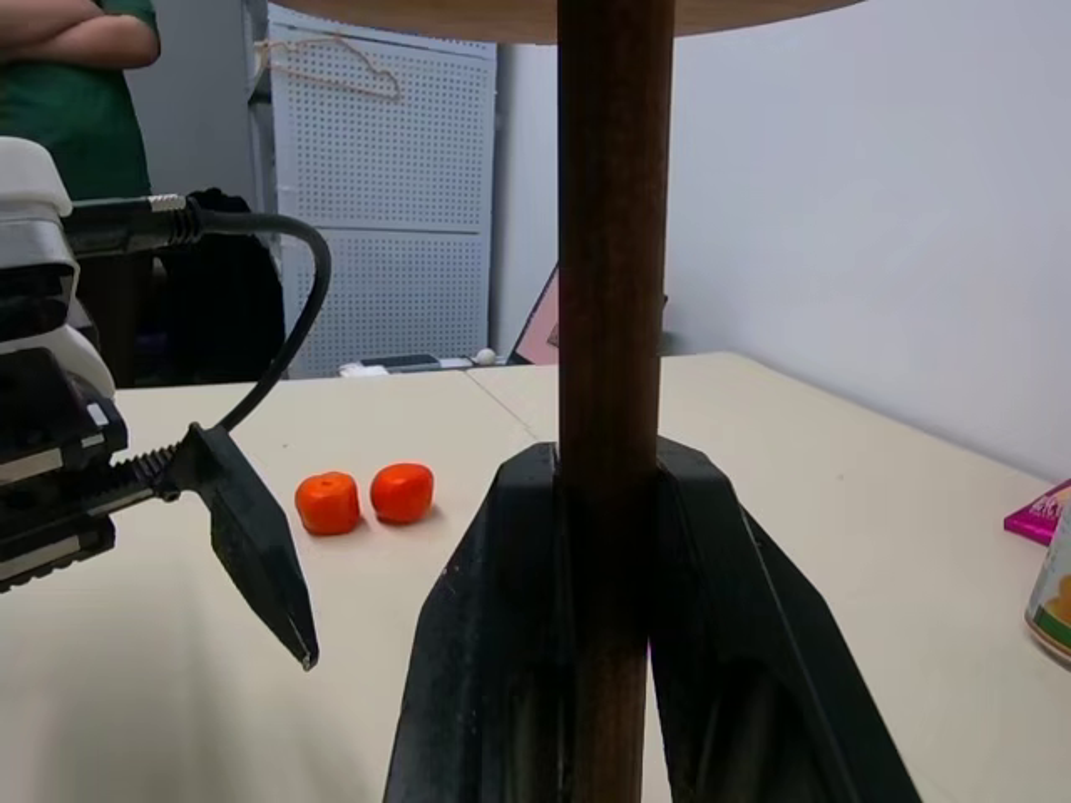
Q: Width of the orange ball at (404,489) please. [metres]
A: 0.037 m
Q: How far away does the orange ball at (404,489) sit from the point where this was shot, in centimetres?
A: 40.9 cm
